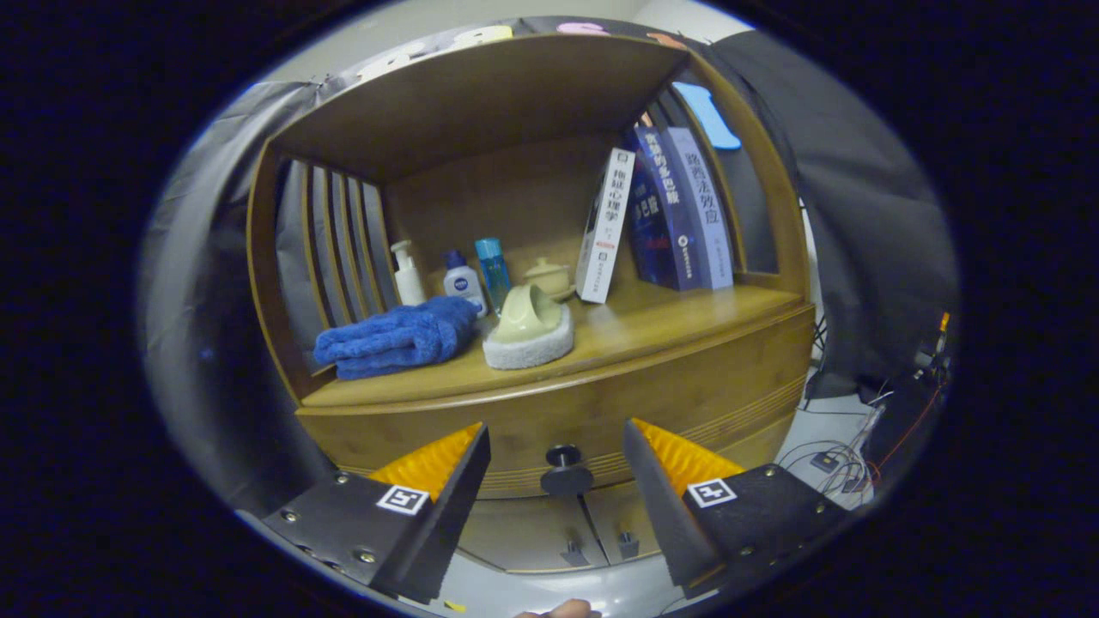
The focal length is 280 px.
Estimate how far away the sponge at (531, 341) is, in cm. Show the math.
True span ≈ 7.3 cm
Edges: (486, 359), (574, 326)
Span in pixels = √((574 - 486)² + (359 - 326)²) = 94 px
Depth = focal length · true span / span in pixels = 280 · 7.3 / 94 = 21.7 cm
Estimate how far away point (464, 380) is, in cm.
20.1
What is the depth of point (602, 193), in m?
0.346
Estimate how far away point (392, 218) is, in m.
0.470
